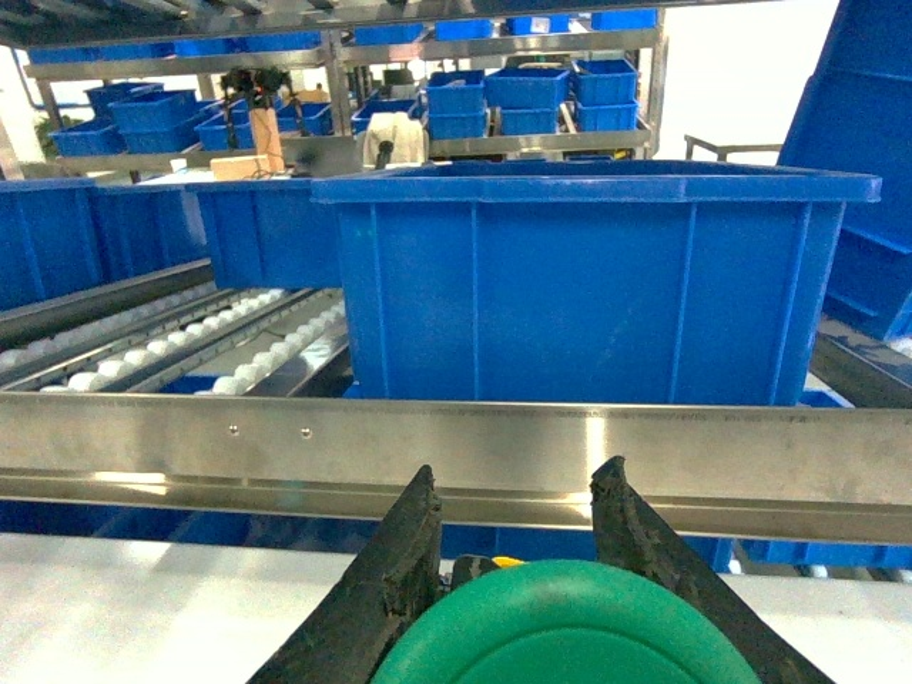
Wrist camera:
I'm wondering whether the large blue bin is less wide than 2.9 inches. No
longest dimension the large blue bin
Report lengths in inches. 12.5 inches
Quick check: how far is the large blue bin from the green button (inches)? 12.8 inches
